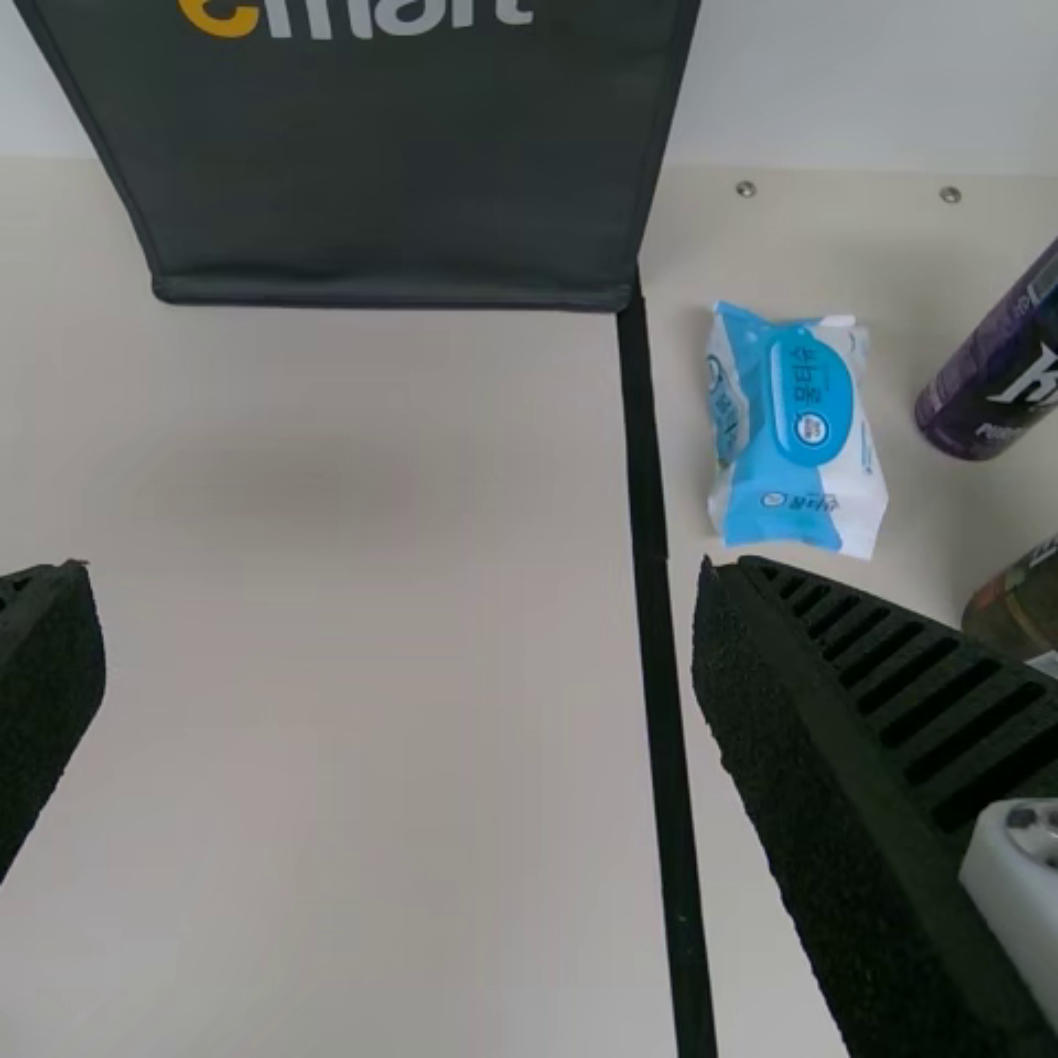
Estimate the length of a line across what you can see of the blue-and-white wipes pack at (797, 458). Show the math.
Physical span ≈ 12.1 cm
Edge pixels: (797, 322), (797, 541)
Apparent span = 541 - 322 = 219 px
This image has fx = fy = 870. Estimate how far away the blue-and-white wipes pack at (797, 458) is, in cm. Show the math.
Distance = focal length * physical span / apparent span = 870 * 12.1 / 219 = 48.1 cm
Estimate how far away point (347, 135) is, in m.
0.43
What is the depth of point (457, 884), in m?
0.40
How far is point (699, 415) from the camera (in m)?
0.51
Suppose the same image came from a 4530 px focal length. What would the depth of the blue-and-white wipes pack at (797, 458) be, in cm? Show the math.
Distance = focal length * physical span / apparent span = 4530 * 12.1 / 219 = 250.3 cm
